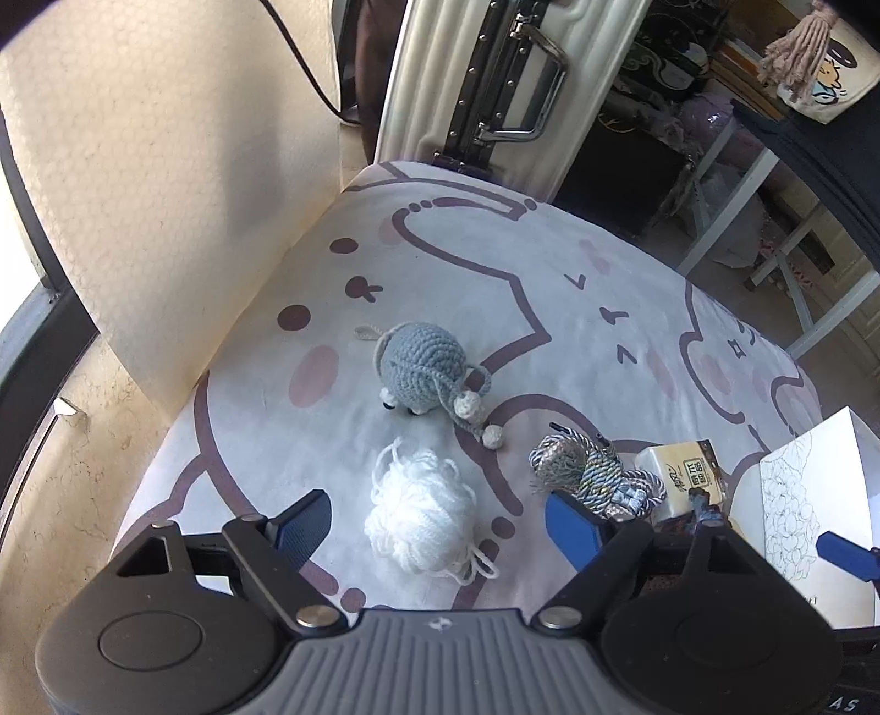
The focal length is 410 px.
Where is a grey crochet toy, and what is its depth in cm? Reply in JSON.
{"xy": [419, 363], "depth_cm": 21.8}
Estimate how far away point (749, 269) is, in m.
0.899
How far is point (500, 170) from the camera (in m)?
0.415
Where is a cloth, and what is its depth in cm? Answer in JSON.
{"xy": [591, 336], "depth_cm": 32.7}
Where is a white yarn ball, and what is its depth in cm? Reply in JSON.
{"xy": [419, 524], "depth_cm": 17.0}
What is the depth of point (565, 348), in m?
0.312
